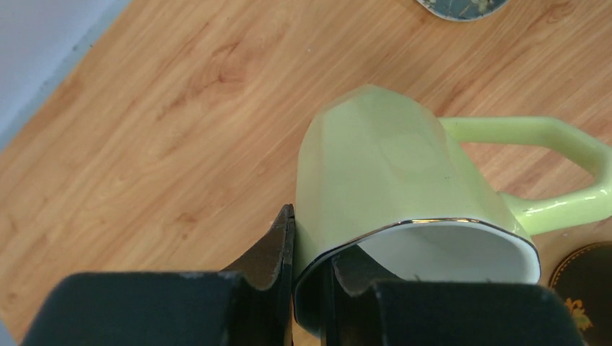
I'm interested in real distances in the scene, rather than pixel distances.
> How far is the spot at pixel (352,50) away from the spot at pixel (81,50)?
roughly 343mm
> How far is the spot at pixel (228,73) away from the spot at pixel (114,155)?
roughly 169mm
> How far is the spot at pixel (54,27) away from the spot at pixel (328,120)?
roughly 408mm
> Depth to the spot at pixel (114,155), please.
Roughly 365mm from the viewpoint.
